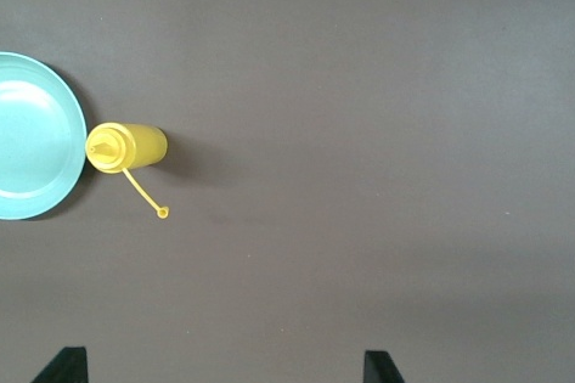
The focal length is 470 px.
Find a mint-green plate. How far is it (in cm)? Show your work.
Pixel: (5, 133)
Edges: (4, 52), (4, 219)
Span in the image = 219 - 52 = 167 px
Real span ≈ 19.9 cm
Depth = focal length · real span / span in the image = 470 · 19.9 / 167 = 56.0 cm
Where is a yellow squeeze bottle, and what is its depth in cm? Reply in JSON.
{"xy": [130, 147], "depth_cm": 43.7}
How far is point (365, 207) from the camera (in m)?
0.58
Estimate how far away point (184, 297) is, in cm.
60.1
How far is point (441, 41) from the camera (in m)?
0.55
